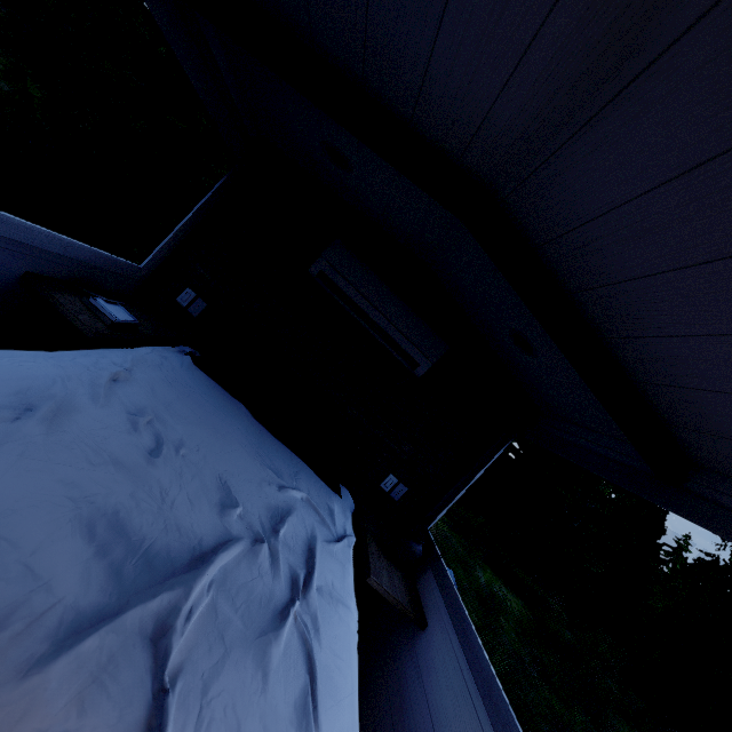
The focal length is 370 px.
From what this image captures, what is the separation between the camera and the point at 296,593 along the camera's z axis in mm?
1297

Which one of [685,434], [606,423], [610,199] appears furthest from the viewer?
[606,423]

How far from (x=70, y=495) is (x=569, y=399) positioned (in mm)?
2256

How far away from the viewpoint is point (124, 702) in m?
0.68

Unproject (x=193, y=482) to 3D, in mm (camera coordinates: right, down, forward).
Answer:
(-640, 432, 1361)

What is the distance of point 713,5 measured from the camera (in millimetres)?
587

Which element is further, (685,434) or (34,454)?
(685,434)

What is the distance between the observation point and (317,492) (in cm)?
220

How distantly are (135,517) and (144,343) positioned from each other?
204 cm

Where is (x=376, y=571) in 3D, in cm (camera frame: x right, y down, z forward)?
(6, 119, 212)

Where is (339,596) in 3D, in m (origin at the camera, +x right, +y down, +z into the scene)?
(-0.11, 0.94, 1.50)

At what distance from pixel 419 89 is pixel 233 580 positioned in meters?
1.65

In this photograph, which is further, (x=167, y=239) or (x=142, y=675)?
(x=167, y=239)

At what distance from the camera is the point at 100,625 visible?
74cm

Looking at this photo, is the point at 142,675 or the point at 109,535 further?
the point at 109,535

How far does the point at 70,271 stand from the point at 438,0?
2193mm

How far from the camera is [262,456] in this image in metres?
2.03

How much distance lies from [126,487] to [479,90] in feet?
5.05

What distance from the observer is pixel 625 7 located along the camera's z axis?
26.4 inches

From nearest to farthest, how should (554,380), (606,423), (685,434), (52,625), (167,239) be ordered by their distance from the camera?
(52,625), (685,434), (606,423), (554,380), (167,239)

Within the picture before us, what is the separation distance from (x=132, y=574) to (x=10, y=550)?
0.82 feet

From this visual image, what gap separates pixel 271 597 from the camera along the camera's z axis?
1.19 meters

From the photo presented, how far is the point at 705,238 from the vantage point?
2.78ft
